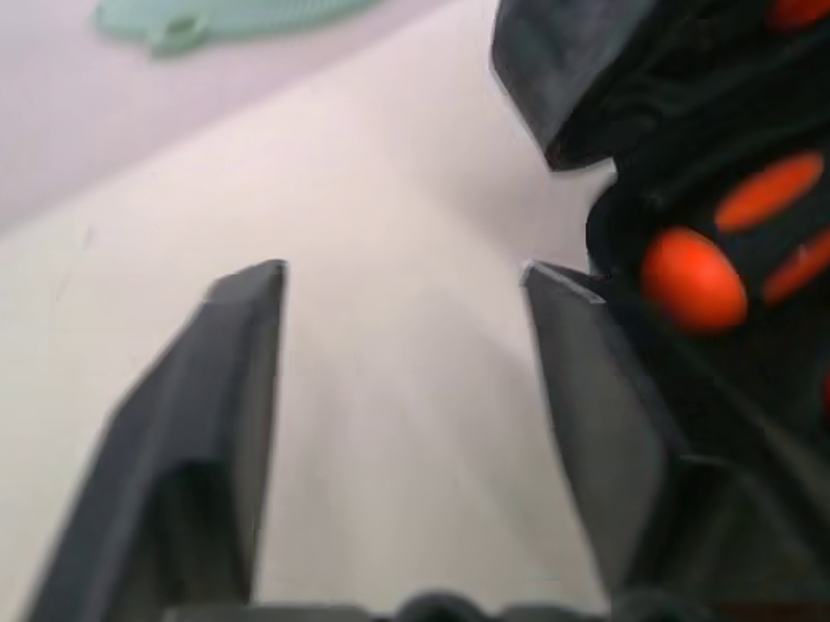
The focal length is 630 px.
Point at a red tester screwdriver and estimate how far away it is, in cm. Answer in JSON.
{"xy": [750, 248], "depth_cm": 11.5}
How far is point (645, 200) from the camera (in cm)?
12.7
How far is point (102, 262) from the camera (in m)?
0.22
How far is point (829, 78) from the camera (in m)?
0.11
